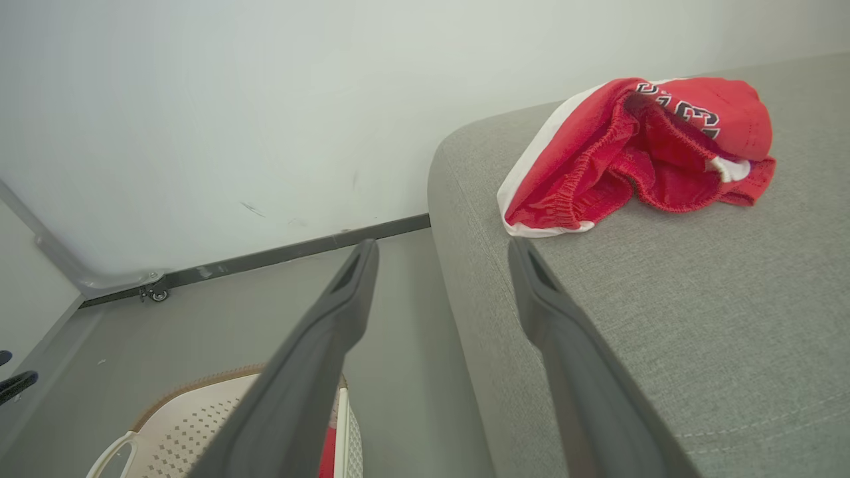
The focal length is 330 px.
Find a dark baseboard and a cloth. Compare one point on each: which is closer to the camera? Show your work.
Dark baseboard: pixel (210, 271), depth: about 90.7 cm
Cloth: pixel (665, 140), depth: about 24.2 cm
Depths: 24.2 < 90.7
Closer: cloth
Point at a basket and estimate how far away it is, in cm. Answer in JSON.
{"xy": [169, 435], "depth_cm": 45.8}
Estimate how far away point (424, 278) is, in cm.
80.3
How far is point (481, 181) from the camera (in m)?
0.382
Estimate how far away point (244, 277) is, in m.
0.900
